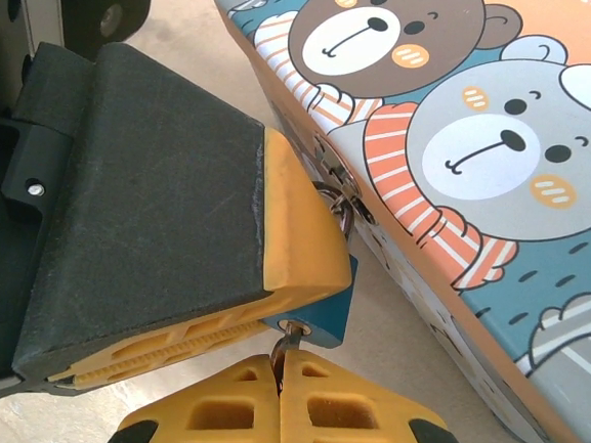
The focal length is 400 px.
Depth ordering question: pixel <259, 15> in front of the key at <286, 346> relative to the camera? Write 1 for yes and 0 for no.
0
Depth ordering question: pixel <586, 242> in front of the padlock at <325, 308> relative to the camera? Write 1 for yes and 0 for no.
1
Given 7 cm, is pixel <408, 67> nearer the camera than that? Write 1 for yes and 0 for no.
0
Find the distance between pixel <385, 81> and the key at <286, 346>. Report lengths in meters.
0.07 m
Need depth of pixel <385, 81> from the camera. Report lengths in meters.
0.10 m
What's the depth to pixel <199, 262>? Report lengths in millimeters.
61 mm
